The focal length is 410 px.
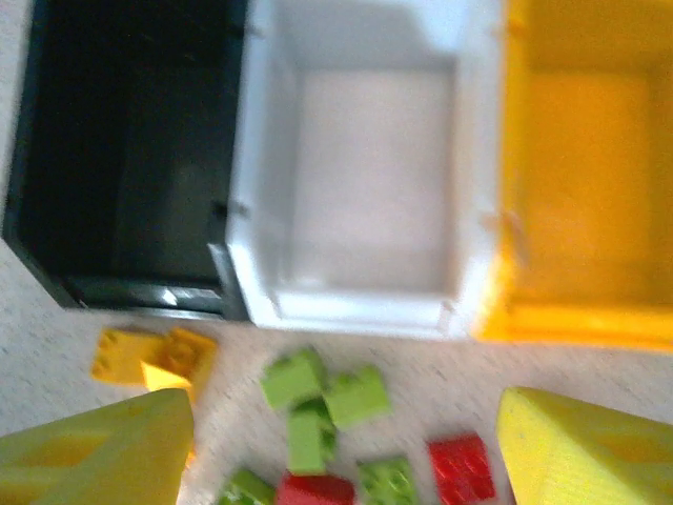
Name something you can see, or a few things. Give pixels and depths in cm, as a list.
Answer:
- white bin [358, 310]: 21.8 cm
- black bin [63, 279]: 23.3 cm

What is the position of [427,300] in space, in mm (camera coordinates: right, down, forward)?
(46, 22, 212)

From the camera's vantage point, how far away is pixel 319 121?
273 mm

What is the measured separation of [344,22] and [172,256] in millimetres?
178

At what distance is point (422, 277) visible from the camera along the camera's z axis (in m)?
0.256

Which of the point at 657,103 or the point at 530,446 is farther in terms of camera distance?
the point at 657,103

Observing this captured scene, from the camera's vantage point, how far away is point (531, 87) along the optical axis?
10.11 inches

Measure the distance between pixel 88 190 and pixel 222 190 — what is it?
0.117 metres

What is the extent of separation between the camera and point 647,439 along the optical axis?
68 mm

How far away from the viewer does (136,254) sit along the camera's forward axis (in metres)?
0.277

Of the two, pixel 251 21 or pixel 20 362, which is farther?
pixel 20 362

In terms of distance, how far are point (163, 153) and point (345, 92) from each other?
0.429 feet

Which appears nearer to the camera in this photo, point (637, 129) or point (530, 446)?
point (530, 446)

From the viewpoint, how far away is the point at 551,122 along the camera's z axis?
25.5cm

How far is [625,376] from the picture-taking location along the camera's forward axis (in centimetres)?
23.9

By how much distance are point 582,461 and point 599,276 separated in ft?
0.711

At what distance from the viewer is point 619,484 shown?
0.055 meters

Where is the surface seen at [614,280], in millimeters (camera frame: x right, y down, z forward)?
(164, 14, 242)
